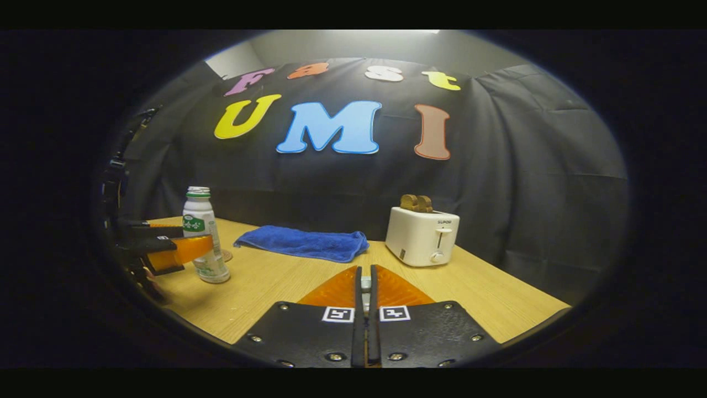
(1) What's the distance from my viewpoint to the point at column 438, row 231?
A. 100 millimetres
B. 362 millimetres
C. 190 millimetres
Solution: B. 362 millimetres
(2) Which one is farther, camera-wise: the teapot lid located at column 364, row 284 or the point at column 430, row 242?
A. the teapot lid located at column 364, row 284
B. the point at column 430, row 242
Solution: B. the point at column 430, row 242
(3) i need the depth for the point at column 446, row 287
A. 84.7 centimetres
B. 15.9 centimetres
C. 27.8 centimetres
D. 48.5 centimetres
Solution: C. 27.8 centimetres
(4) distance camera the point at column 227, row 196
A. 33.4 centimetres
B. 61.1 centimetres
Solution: B. 61.1 centimetres
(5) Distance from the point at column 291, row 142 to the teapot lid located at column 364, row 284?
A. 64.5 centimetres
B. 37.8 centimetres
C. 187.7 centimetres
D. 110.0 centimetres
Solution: A. 64.5 centimetres
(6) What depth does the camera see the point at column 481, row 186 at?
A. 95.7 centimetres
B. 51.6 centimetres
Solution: B. 51.6 centimetres
